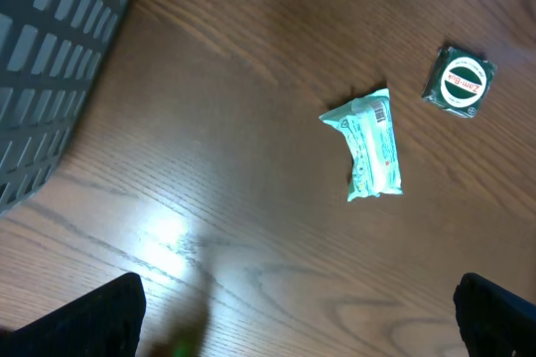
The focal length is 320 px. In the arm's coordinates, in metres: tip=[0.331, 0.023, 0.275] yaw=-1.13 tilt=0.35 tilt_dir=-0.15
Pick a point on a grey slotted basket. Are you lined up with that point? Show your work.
Grey slotted basket: at (44, 38)
Spot straight below the gripper: (247, 167)
Gap right in the image ≈ -0.130 m
Gap up in the image ≈ 0.101 m
Image right, in the arm's axes = (cos(yaw), sin(yaw)) = (cos(-1.13), sin(-1.13)) = (0.427, -0.904)
Image up, in the arm's axes = (-sin(yaw), cos(yaw)) = (0.904, 0.427)
Move = gap right · image right + gap up · image up = -0.130 · (0.427, -0.904) + 0.101 · (0.904, 0.427) = (0.036, 0.161) m
Goal = tip + move = (0.331, 0.023) + (0.036, 0.161) = (0.367, 0.184) m
Distance to move = √(0.036² + 0.161²) = 0.165 m
Lined up (within 0.02 m)? 0.165 ≥ 0.02, so no
